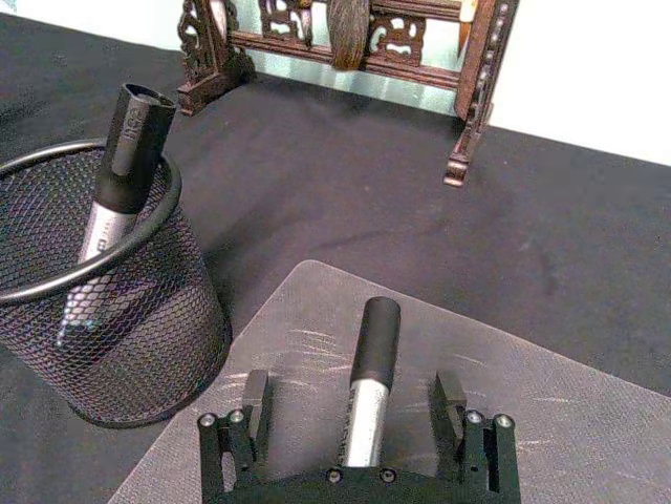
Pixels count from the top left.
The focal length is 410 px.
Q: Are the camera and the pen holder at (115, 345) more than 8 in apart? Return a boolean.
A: False
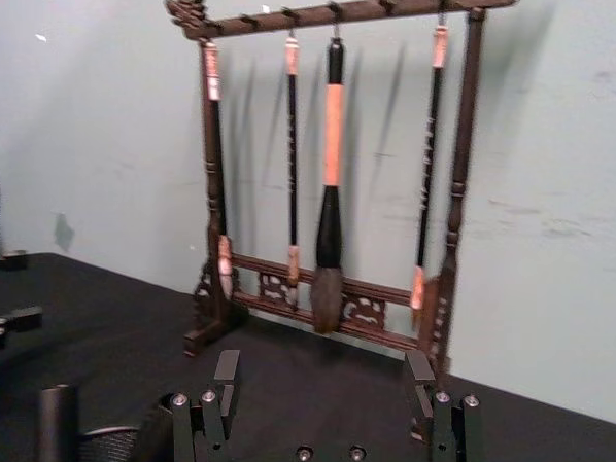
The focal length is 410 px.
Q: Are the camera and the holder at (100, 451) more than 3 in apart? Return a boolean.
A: True
